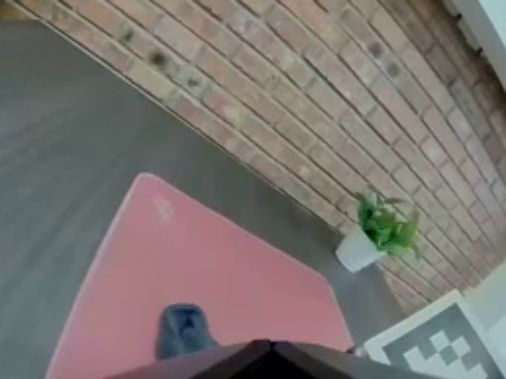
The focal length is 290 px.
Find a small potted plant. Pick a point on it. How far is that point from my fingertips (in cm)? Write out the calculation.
Where the fingertips would meet: at (289, 338), depth: about 11.0 cm
Small potted plant: at (385, 232), depth: about 70.5 cm
Ahead = object depth - fingertip depth = 70.5 - 11.0 = 59.5 cm
Right of the fingertips: about 28.2 cm
Down from the fingertips: about 2.2 cm
Distance = sqrt(ahead^2 + right^2 + down^2) = sqrt(59.5^2 + 28.2^2 + 2.2^2) = 65.9 cm
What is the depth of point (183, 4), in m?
0.57
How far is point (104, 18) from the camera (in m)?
0.55
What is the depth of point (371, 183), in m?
0.85
